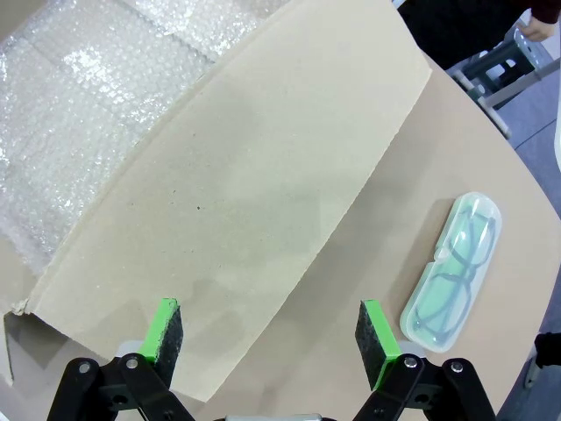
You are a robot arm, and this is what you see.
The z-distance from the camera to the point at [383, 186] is 253 mm.
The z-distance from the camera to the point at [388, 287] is 240 mm.
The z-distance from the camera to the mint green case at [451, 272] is 241 mm.
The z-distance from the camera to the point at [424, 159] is 257 mm.
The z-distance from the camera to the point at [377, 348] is 106 mm.
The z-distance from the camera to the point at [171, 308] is 123 mm.
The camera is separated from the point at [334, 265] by 245 mm.
